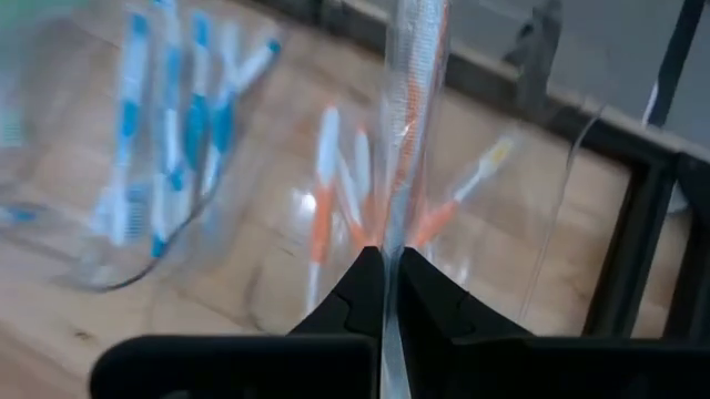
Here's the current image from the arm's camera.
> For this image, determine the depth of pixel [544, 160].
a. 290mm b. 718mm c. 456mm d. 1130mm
a
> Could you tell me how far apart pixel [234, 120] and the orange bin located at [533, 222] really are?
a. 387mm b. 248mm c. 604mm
b
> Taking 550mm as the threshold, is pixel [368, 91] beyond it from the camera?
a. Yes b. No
b
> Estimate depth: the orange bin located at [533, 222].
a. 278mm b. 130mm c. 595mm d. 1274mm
a
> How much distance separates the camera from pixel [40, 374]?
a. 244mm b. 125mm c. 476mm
a
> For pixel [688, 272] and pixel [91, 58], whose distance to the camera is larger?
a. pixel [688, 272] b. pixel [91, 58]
b
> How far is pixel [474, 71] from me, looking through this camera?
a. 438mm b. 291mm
b
